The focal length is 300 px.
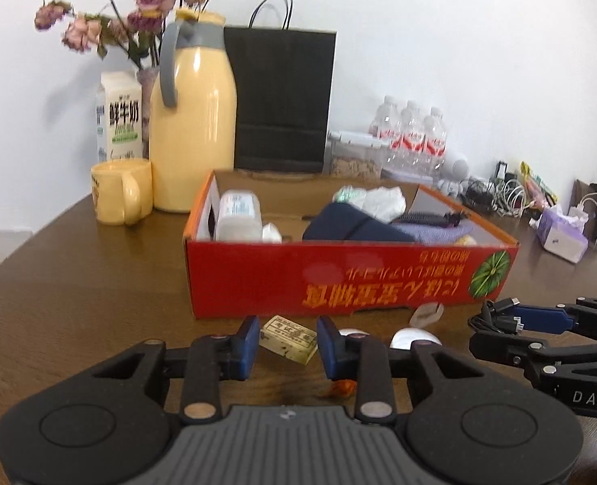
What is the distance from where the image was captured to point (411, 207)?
18.80 inches

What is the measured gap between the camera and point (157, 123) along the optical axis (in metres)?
0.38

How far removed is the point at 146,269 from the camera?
0.926 ft

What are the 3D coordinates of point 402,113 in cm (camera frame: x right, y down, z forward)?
(25.0, -31.0, 64.6)

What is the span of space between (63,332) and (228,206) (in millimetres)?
191

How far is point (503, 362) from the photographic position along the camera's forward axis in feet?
0.47

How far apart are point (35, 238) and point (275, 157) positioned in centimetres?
44.5

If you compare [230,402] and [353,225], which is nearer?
[230,402]

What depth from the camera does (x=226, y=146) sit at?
1.456ft

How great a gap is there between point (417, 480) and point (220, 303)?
7.93 inches

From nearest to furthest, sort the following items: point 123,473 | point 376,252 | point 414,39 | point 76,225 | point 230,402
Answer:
point 123,473, point 230,402, point 376,252, point 76,225, point 414,39

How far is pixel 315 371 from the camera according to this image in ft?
0.63

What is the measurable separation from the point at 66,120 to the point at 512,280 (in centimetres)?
97.9

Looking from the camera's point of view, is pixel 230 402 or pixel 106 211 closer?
pixel 230 402

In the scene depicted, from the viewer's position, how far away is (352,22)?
55.1cm

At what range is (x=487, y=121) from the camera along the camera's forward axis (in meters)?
0.69

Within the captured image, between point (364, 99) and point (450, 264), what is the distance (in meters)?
0.53

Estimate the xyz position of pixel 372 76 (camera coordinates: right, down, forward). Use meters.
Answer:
(0.175, -0.388, 0.614)

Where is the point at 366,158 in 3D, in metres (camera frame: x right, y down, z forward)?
(0.133, -0.163, 0.562)

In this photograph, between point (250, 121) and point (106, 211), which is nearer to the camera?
point (106, 211)

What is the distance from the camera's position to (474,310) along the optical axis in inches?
10.76

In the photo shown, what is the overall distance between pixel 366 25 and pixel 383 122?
246 mm

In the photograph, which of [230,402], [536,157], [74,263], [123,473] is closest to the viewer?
[123,473]
